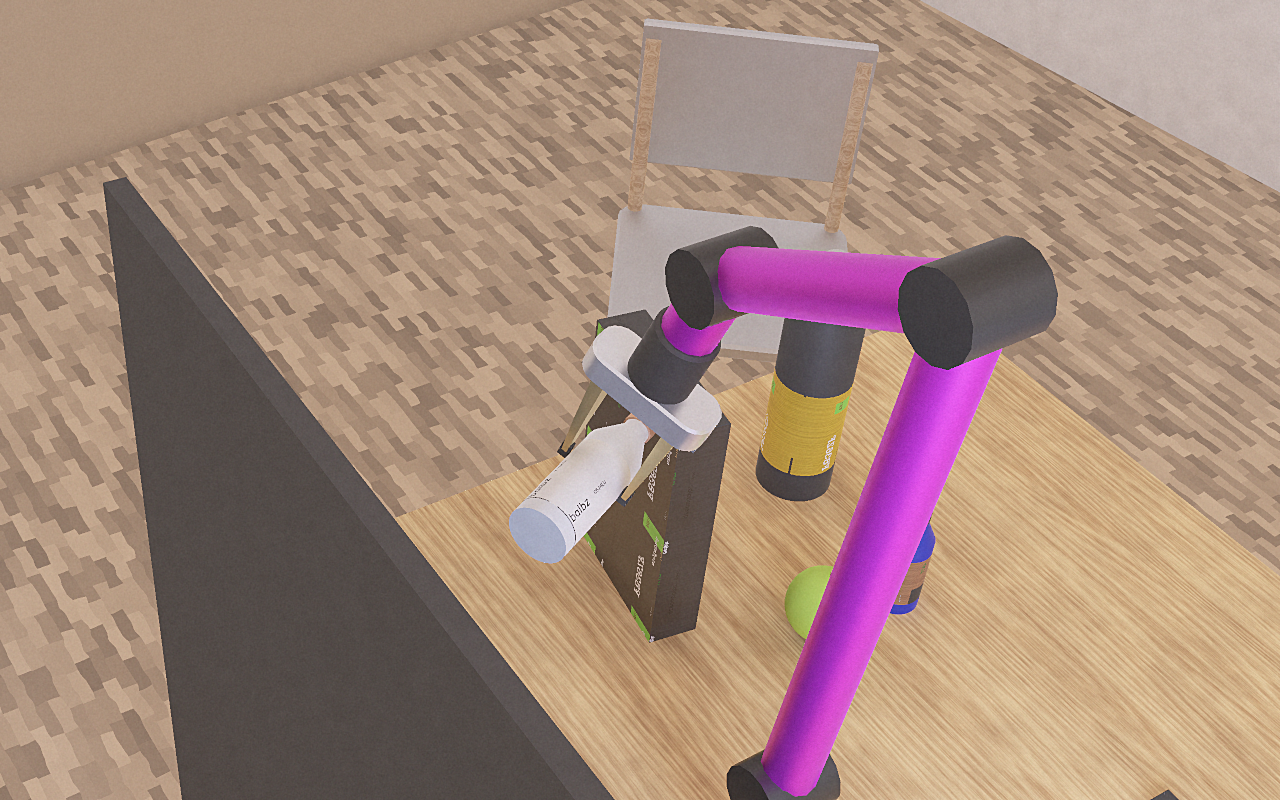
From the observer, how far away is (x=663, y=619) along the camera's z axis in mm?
1726

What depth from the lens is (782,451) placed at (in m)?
1.888

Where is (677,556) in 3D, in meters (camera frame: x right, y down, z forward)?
(0.037, 0.155, 1.670)

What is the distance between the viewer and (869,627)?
1.221 metres

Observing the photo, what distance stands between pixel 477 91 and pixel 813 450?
2.740 meters

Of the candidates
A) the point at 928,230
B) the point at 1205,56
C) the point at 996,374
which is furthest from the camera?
the point at 1205,56

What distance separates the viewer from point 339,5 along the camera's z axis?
167.28 inches

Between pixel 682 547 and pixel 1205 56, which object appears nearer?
pixel 682 547

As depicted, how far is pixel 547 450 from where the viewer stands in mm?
3367

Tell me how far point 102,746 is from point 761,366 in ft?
5.205

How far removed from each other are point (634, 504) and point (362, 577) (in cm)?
56.5

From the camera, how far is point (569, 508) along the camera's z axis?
4.803 ft

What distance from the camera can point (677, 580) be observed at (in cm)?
169.5

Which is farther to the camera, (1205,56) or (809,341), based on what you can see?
(1205,56)

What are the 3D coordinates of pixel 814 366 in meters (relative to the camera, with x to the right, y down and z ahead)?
(0.186, -0.036, 1.801)

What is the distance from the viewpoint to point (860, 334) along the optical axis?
1.792m

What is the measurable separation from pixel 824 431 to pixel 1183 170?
2.932 meters
